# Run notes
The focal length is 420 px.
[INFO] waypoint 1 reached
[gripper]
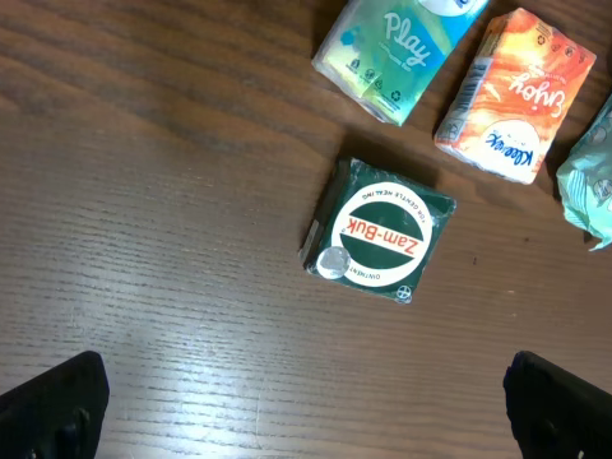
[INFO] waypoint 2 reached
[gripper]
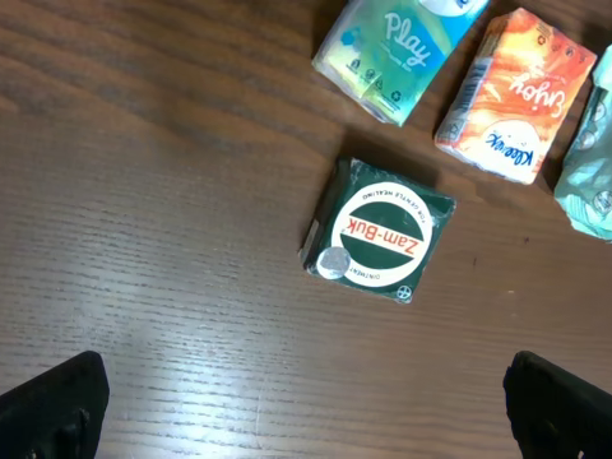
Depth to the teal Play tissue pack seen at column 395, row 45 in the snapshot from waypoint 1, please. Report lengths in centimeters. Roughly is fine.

18

